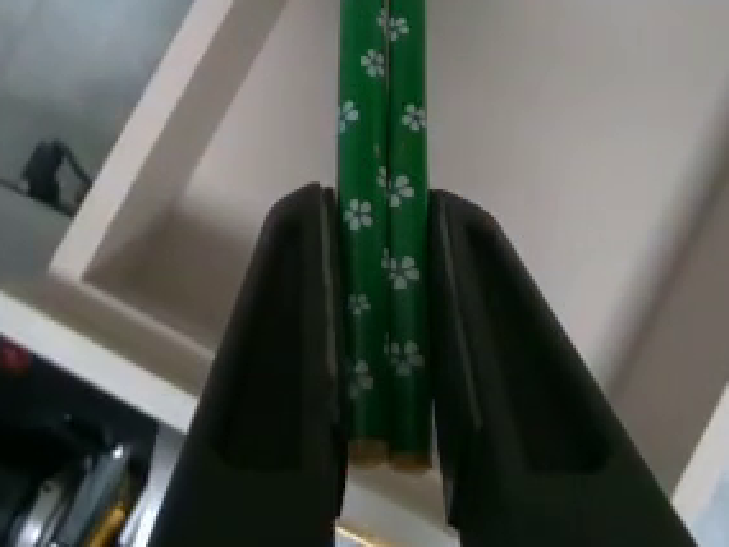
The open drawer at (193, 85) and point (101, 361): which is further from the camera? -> The open drawer at (193, 85)
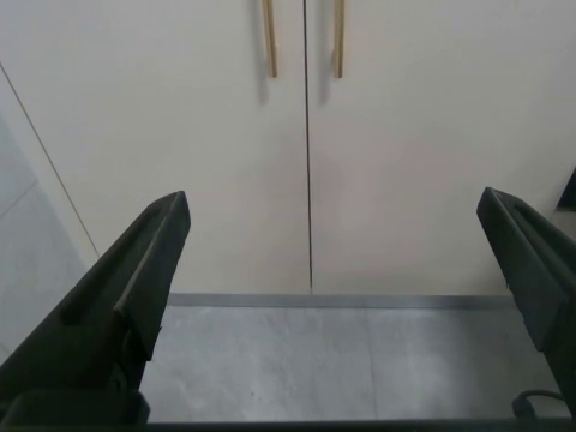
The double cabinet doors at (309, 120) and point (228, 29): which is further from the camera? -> The double cabinet doors at (309, 120)
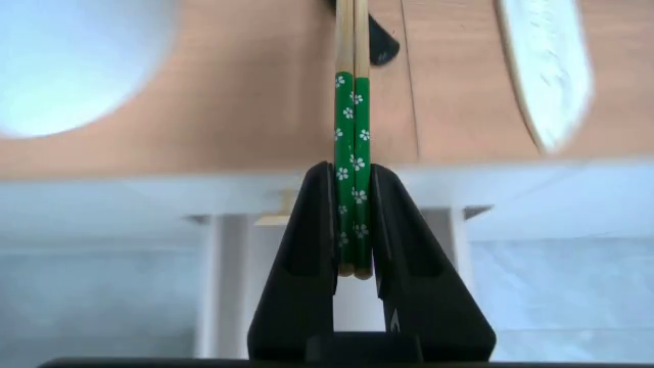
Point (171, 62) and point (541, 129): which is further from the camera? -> Point (171, 62)
